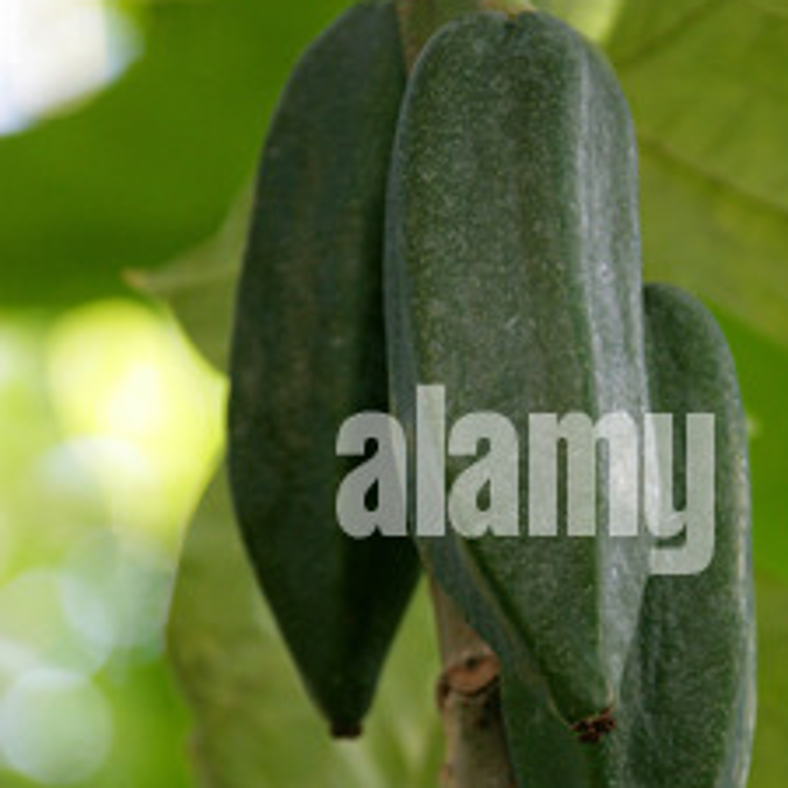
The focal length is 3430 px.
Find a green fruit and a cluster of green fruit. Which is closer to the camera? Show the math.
Green fruit: pixel (320, 362), depth ≈ 85.2 cm
Cluster of green fruit: pixel (513, 334), depth ≈ 74.5 cm
Depths: 74.5 < 85.2
Answer: cluster of green fruit
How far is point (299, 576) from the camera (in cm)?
85.7
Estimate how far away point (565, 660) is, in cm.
72.8
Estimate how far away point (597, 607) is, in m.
0.727
